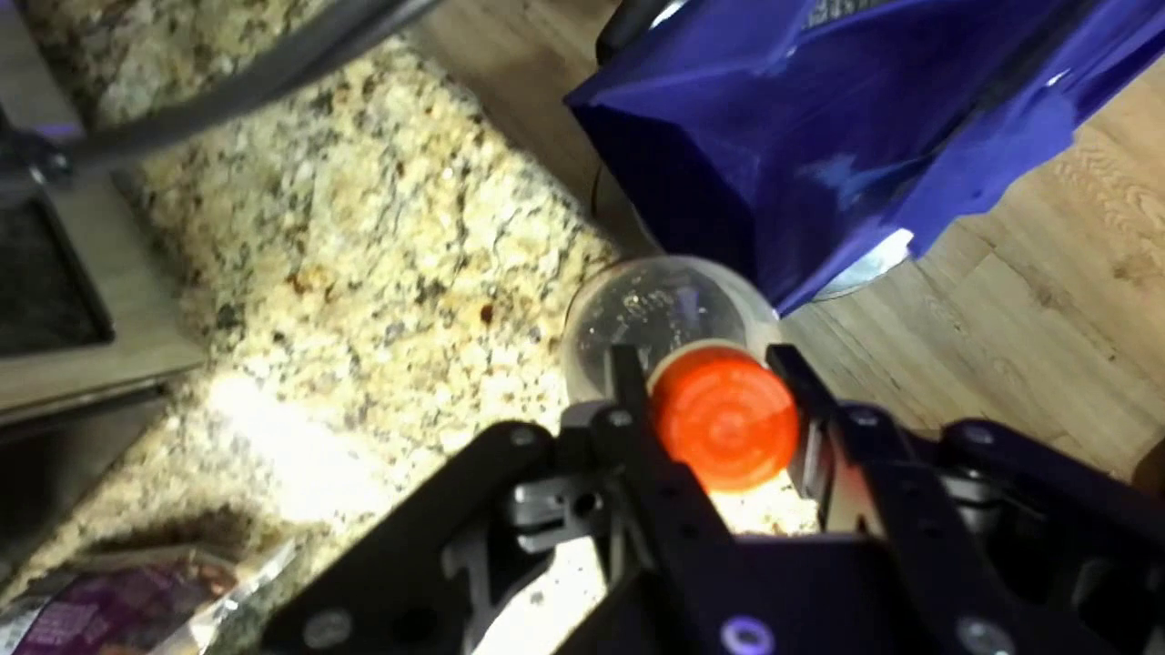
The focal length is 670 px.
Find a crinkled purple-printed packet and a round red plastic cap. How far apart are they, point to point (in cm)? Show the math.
Crinkled purple-printed packet: at (137, 600), depth: about 29.8 cm
Round red plastic cap: at (727, 419), depth: about 14.1 cm
Difference in the image plane: about 25.1 cm
Depth difference = 29.8 - 14.1 = 15.7 cm
Straight-line distance = sqrt(difference in the image plane^2 + depth difference^2) = sqrt(25.1^2 + 15.7^2) = 29.6 cm
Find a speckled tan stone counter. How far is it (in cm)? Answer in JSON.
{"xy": [437, 218], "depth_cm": 35.1}
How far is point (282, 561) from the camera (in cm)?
33.4
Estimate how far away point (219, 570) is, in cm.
32.4
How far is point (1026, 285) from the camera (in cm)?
123.3
